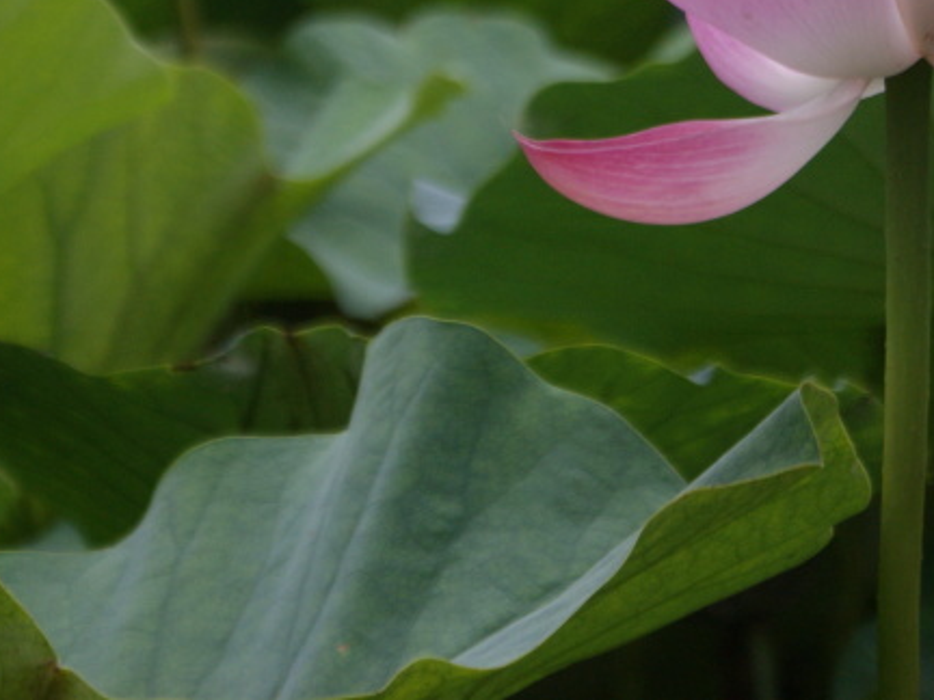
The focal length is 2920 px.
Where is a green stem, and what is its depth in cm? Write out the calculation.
Pixel: (906, 381)
Edge pixels: (898, 698), (911, 65)
Size in the image = √((911 − 898)² + (698 − 65)²) = 633 px
Actual size ≈ 17.0 cm
Depth = focal length × actual size ÷ size in the image = 2920 × 17.0 ÷ 633 = 78.4 cm
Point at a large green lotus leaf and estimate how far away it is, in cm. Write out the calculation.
Pixel: (437, 539)
Edge pixels: (33, 606), (863, 474)
Size in the image = √((863 − 33)² + (606 − 474)²) = 840 px
Actual size ≈ 24.7 cm
Depth = focal length × actual size ÷ size in the image = 2920 × 24.7 ÷ 840 = 85.9 cm
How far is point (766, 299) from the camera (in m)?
1.01
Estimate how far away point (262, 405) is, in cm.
100.4
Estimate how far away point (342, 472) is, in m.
0.88
